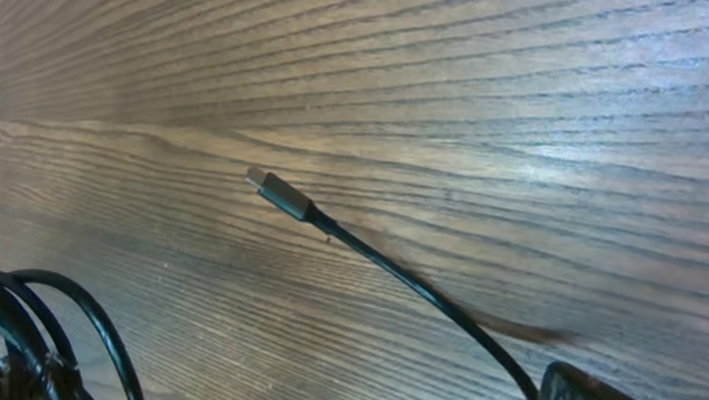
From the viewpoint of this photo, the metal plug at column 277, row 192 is 25.0 cm away.
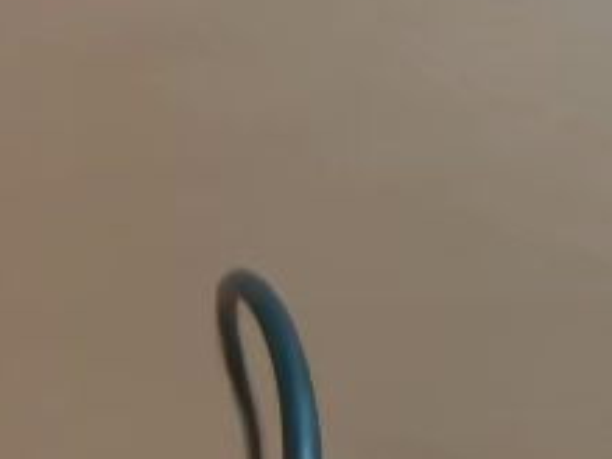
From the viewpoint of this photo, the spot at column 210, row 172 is 51.3 cm away.
